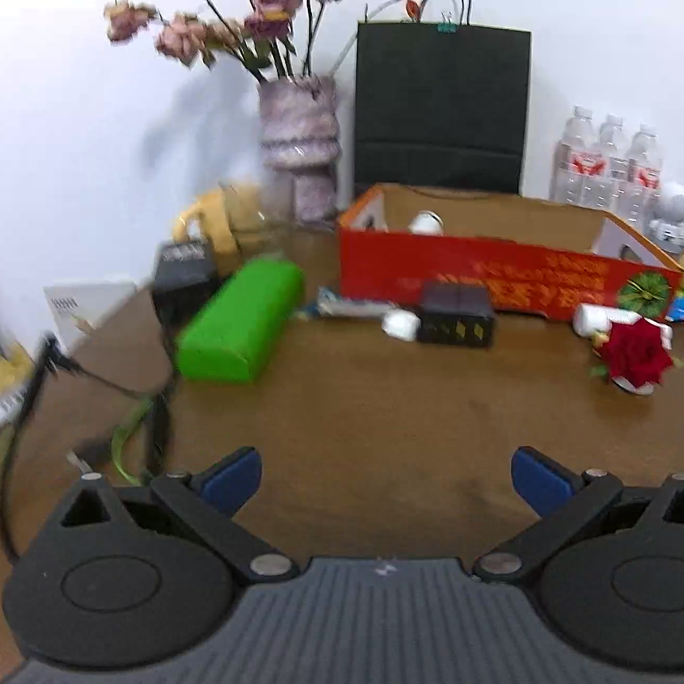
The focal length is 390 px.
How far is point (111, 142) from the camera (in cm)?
61.7
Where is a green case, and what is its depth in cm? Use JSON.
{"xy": [241, 321], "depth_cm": 27.5}
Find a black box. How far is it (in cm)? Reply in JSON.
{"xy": [456, 314], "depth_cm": 29.1}
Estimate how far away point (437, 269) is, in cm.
33.2
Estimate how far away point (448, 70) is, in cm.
44.3
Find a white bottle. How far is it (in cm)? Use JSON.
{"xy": [426, 222], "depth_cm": 40.1}
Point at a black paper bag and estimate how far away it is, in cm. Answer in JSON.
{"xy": [441, 111], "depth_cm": 47.9}
